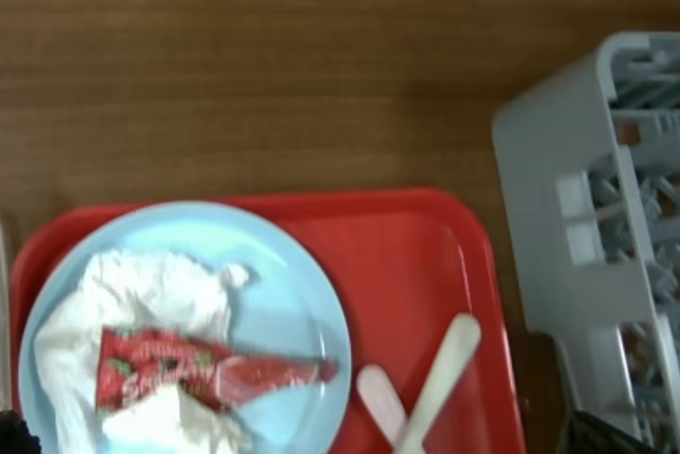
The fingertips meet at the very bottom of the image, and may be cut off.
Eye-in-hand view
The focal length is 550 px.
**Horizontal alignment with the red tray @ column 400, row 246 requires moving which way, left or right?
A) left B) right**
B

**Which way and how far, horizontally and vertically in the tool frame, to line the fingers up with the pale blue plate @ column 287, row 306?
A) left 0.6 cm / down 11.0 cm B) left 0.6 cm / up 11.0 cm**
A

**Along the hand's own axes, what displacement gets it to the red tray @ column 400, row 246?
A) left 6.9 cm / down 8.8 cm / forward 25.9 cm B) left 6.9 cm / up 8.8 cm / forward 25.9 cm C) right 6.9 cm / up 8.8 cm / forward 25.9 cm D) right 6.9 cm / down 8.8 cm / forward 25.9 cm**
D

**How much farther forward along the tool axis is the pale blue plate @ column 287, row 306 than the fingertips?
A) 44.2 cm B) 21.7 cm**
B

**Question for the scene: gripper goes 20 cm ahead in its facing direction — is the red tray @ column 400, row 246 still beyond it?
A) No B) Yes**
B

